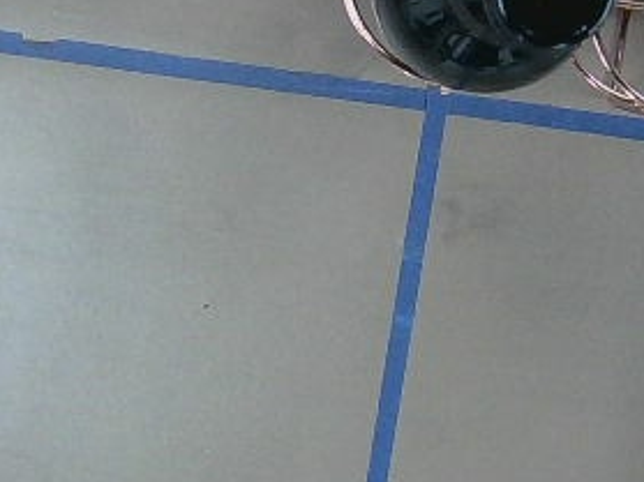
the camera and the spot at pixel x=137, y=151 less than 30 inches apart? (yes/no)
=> Yes.
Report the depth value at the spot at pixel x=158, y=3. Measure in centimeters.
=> Looks like 47.7 centimeters.
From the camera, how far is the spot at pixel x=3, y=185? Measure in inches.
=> About 19.5 inches.
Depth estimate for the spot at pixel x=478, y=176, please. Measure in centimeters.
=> It's about 49.0 centimeters away.
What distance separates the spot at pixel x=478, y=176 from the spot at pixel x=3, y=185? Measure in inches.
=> It's about 8.6 inches.
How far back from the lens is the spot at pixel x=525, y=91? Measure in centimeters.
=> Somewhere near 48.2 centimeters.
